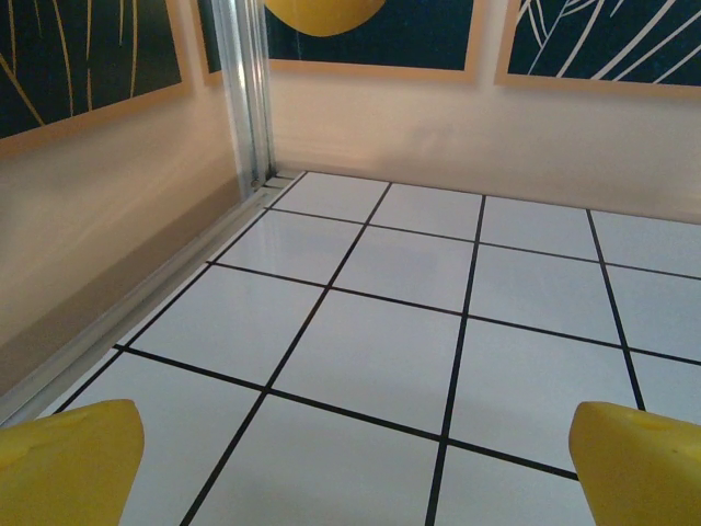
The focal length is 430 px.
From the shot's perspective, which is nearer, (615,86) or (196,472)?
(196,472)

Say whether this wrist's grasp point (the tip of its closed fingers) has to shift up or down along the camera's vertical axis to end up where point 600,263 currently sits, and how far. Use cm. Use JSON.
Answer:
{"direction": "up", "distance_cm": 3.6}

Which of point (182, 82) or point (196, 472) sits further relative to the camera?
point (182, 82)

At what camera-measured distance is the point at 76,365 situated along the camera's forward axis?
0.256 meters

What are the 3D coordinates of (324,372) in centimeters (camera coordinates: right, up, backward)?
(-1.4, -6.2, -25.3)

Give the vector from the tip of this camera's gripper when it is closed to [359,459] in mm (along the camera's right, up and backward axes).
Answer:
(4, -59, -114)

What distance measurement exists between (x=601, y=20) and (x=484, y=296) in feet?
0.900

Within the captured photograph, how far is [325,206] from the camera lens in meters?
0.430

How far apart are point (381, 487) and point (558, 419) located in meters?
0.102

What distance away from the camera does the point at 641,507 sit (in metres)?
0.073

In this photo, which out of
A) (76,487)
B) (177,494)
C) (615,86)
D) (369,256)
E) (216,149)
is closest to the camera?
(76,487)

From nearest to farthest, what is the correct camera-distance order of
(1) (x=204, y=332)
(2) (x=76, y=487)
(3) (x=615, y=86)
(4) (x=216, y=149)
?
(2) (x=76, y=487) → (1) (x=204, y=332) → (3) (x=615, y=86) → (4) (x=216, y=149)

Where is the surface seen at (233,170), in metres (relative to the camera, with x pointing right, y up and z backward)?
(-0.137, 0.113, -0.515)

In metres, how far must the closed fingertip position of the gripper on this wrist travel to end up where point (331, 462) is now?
0.128

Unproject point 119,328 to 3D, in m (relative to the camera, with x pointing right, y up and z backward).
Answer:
(-0.154, -0.042, -0.290)

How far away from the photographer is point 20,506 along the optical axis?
0.062 metres

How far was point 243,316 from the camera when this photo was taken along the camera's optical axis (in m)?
0.294

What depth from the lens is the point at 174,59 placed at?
0.396 metres

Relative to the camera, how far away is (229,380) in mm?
249

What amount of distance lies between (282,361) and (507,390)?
0.131 metres

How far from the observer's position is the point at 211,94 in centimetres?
45.4

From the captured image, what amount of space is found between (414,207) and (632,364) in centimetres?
23.1

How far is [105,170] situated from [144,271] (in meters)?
0.099

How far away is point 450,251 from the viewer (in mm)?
362

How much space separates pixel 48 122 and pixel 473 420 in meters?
0.331

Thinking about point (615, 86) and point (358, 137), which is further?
point (358, 137)

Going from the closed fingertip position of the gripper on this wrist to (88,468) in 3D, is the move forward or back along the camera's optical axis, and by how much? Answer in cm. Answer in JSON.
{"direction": "back", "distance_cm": 1.7}
